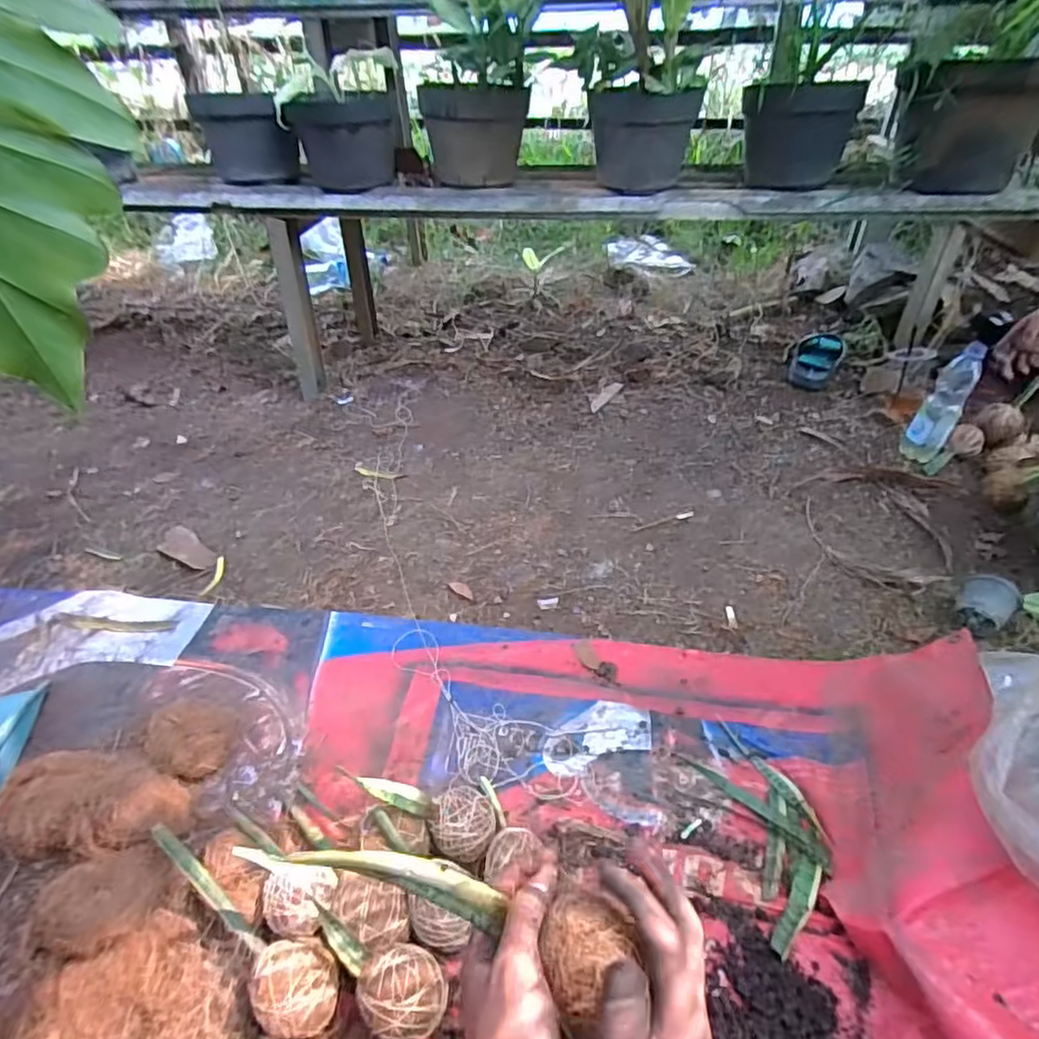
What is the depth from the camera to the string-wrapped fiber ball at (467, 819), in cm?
66.0
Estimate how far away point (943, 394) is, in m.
1.169
